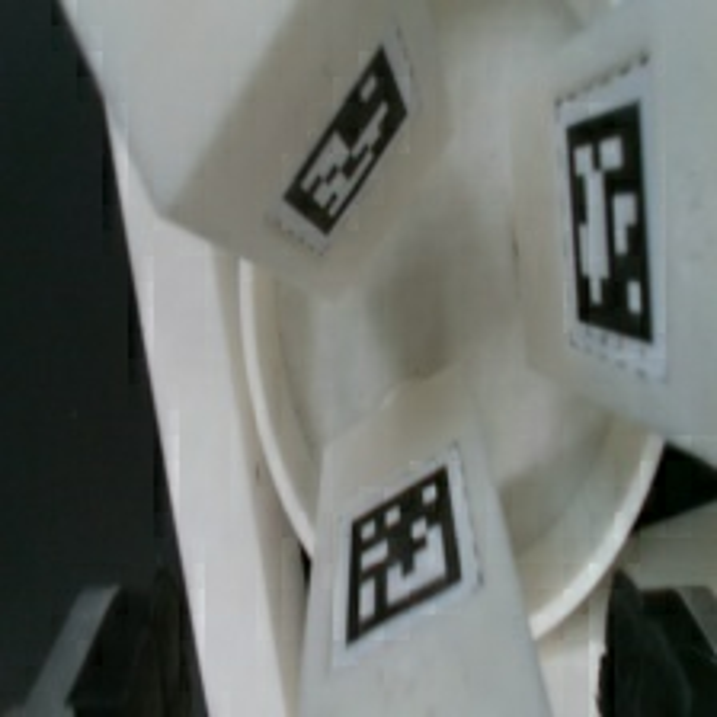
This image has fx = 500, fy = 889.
Q1. Is pixel (x=132, y=644) further away from the camera than pixel (x=568, y=628)?
A1. no

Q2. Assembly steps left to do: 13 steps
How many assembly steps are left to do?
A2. There are 13 steps left to do.

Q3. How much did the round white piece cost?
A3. I can't tell its price from the photo.

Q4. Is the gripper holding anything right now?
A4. I can't see it holding anything; the dark gripper parts at the bottom corners have no object clearly between them.

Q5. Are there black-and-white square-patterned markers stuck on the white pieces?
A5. Yes, several of the white pieces carry black-and-white patterned markers.

